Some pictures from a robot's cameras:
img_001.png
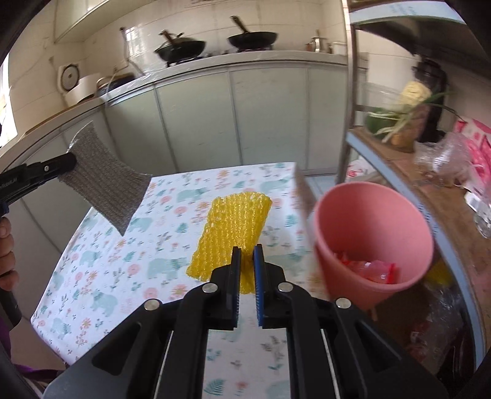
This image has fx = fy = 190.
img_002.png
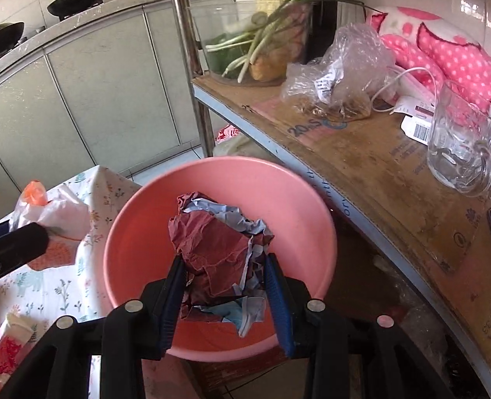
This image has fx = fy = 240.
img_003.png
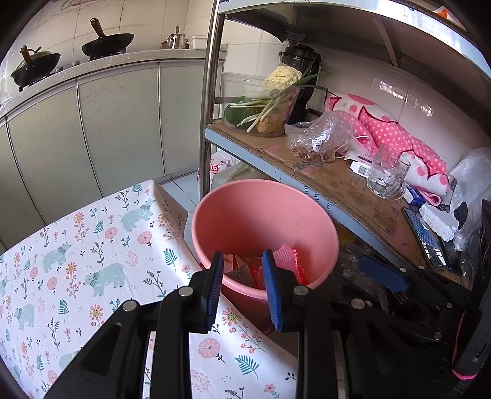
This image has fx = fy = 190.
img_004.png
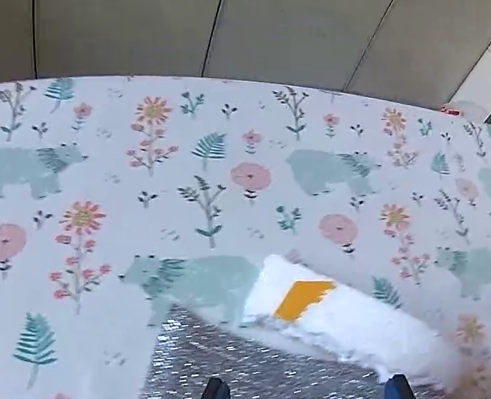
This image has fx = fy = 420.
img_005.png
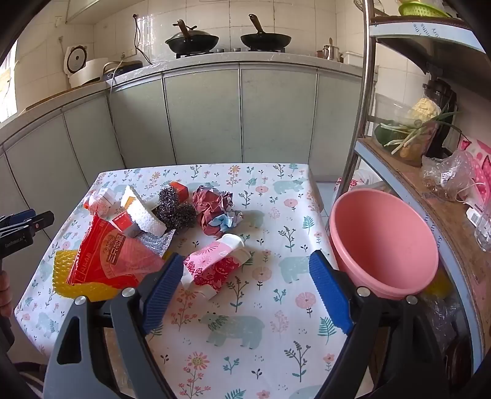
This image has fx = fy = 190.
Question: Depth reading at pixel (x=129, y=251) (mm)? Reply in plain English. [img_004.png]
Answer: Pixel (x=129, y=251) sits about 192 millimeters away.

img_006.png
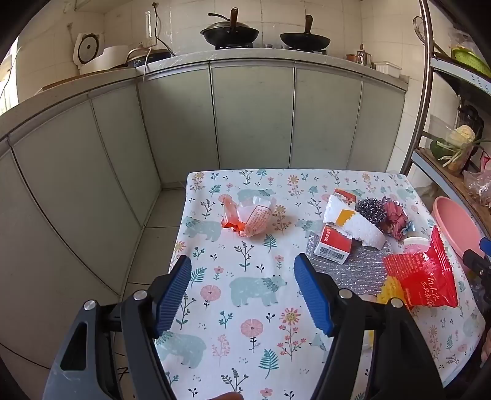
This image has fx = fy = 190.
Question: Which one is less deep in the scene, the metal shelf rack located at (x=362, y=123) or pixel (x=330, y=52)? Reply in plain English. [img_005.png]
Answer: Closer: the metal shelf rack located at (x=362, y=123)

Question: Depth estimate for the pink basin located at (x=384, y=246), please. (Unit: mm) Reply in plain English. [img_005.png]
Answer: 332 millimeters, roughly.

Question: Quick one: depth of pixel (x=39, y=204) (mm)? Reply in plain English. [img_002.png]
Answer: About 114 millimeters from the camera.

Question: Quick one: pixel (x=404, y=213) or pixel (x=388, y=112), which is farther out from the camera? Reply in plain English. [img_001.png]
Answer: Pixel (x=388, y=112) is further.

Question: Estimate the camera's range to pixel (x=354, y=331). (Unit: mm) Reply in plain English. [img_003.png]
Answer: Roughly 51 millimeters from the viewpoint.

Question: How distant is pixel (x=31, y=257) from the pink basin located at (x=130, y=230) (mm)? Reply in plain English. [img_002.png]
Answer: About 155 millimeters apart.

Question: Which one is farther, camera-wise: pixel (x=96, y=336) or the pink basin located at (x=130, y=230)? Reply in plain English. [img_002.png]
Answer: The pink basin located at (x=130, y=230) is farther.

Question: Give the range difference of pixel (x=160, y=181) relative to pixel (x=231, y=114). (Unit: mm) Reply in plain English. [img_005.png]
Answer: Looks like -523 millimeters.

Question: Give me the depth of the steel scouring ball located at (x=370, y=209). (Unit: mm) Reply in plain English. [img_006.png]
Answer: Approximately 220 millimeters.

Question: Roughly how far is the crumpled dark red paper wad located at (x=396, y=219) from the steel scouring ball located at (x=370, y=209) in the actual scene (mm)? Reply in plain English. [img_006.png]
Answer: approx 60 millimeters

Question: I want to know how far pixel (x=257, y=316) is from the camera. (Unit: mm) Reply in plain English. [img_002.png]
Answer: Around 112 millimeters.

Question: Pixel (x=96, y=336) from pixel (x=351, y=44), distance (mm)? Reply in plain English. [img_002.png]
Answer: 286 millimeters or so.

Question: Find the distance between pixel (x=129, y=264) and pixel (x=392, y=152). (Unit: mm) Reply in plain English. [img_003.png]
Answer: Just about 606 millimeters.

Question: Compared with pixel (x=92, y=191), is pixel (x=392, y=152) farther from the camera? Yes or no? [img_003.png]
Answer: No.

